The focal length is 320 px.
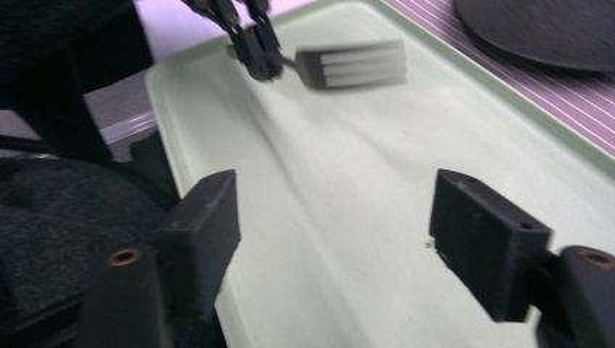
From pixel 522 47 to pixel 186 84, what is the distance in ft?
1.036

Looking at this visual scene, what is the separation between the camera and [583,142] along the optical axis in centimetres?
21.6

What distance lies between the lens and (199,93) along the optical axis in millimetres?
309

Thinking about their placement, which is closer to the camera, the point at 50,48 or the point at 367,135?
the point at 367,135

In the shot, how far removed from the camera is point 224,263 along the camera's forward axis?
85 millimetres

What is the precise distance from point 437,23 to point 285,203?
25.8cm

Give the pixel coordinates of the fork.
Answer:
[353,65]

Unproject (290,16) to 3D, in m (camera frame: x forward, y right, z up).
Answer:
(0.360, -0.018, 0.180)

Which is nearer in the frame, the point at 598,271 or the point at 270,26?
the point at 598,271

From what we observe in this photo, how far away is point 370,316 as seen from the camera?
0.181 meters

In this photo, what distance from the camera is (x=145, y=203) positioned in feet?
0.912

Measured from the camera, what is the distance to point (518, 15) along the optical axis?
1.017 feet

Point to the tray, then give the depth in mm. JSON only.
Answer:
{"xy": [341, 189], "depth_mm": 231}

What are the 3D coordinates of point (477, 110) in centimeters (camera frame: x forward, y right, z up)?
(25.6, 14.0, 5.1)

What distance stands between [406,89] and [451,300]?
0.179m

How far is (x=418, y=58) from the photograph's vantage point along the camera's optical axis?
0.301 meters

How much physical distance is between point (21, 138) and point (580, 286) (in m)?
1.305

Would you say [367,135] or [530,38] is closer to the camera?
[367,135]

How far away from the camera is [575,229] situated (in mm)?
194
